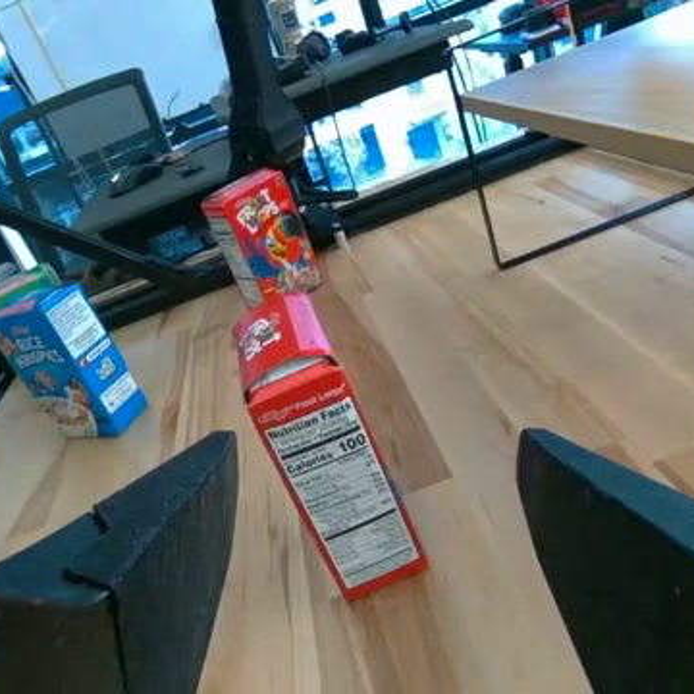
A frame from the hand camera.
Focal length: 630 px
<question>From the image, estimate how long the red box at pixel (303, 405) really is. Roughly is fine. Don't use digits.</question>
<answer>one hundred thirty-nine millimetres</answer>
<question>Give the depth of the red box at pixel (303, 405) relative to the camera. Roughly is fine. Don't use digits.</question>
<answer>two hundred thirty-six millimetres</answer>
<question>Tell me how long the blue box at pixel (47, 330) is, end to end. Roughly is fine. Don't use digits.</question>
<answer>one hundred twenty-eight millimetres</answer>
